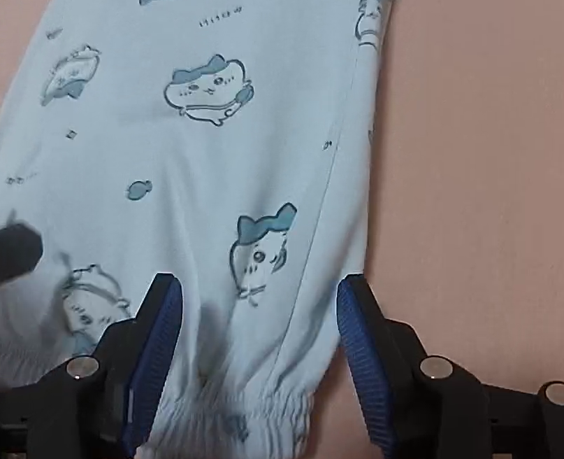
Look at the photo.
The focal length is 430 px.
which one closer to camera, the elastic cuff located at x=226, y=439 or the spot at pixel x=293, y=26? the elastic cuff located at x=226, y=439
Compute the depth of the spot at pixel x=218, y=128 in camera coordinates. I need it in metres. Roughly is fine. 0.17 m
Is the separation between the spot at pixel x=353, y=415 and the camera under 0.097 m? no
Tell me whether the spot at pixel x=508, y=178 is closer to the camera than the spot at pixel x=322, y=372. no
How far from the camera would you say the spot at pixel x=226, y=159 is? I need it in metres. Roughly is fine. 0.17 m
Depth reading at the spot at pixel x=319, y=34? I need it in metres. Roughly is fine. 0.18 m
